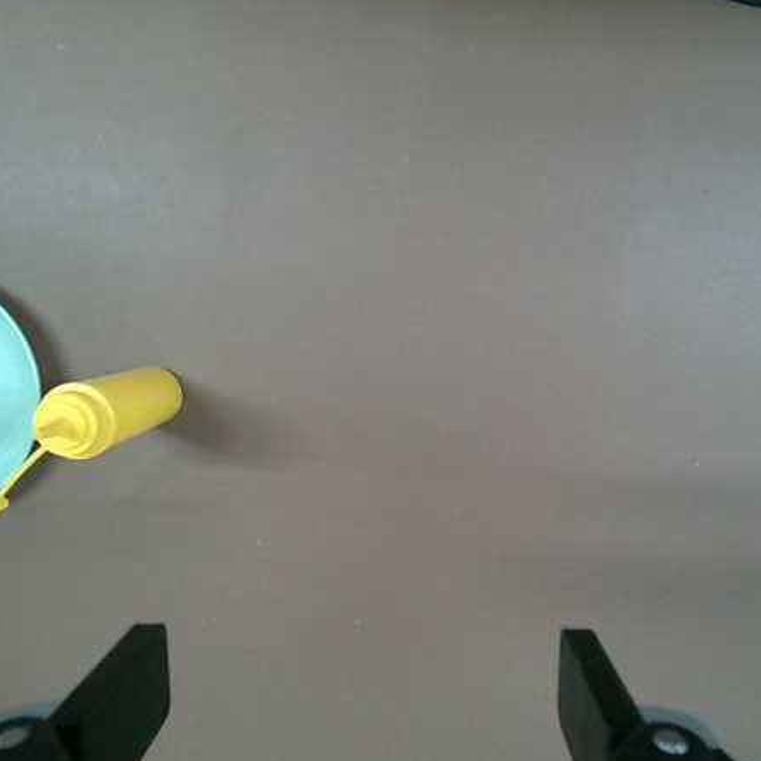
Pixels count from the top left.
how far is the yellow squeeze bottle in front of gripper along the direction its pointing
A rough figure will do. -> Roughly 10 in.
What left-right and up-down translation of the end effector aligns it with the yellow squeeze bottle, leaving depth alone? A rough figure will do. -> Left: 7 in; up: 1 in.
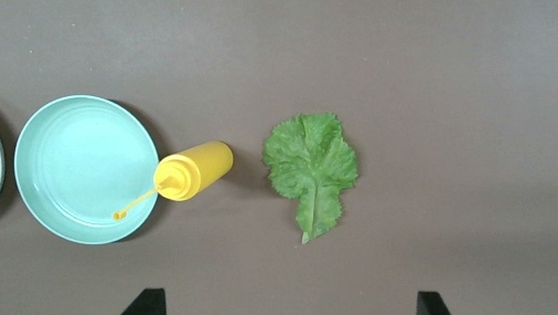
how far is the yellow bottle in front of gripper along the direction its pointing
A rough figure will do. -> Roughly 10 in.
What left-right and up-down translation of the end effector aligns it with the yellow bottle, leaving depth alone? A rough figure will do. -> Left: 5 in; up: 0 in.
